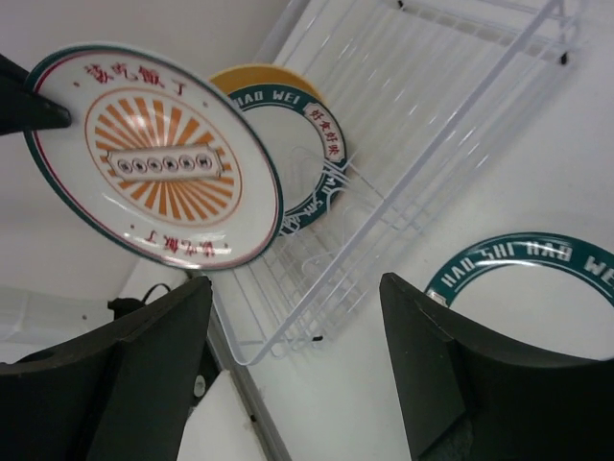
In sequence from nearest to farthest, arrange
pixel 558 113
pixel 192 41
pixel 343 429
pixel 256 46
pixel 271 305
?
1. pixel 558 113
2. pixel 343 429
3. pixel 271 305
4. pixel 192 41
5. pixel 256 46

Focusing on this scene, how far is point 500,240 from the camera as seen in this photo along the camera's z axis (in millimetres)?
310

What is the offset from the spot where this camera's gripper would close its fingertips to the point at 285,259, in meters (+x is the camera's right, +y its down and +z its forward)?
(-0.026, 0.016, 0.358)

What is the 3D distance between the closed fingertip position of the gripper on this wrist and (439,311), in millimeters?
63

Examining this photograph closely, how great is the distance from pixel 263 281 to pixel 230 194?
0.281 metres

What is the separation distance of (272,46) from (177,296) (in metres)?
0.713

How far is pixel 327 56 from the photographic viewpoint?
56.8 centimetres

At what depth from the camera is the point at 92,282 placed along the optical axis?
2.660ft

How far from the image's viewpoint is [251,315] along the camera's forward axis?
0.527 metres

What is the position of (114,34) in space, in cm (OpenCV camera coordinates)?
(-31.3, -32.0, 60.3)

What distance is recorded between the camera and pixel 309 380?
425mm

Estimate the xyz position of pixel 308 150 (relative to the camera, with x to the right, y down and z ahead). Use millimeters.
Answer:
(0, -95, 434)

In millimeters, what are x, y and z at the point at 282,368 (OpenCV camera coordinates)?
(-32, 163, 459)

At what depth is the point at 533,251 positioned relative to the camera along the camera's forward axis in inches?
11.73

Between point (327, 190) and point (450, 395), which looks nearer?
point (450, 395)

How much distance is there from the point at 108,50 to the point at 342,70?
1.285 feet

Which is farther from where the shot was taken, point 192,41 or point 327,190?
point 192,41

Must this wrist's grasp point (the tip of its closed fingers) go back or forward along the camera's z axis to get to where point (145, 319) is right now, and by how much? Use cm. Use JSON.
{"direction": "back", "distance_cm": 5.1}

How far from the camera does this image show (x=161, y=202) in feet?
0.936

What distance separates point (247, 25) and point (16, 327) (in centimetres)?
60.5

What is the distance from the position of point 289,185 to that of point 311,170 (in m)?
0.032

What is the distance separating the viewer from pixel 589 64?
0.314 metres

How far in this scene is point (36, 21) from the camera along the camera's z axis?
548mm

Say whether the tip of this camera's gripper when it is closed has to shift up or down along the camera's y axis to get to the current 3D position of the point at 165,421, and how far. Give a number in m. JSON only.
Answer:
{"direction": "down", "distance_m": 0.032}

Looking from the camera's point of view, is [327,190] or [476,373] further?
[327,190]

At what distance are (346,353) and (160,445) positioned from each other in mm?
319

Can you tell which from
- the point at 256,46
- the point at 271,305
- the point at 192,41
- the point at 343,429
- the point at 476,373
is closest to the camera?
the point at 476,373
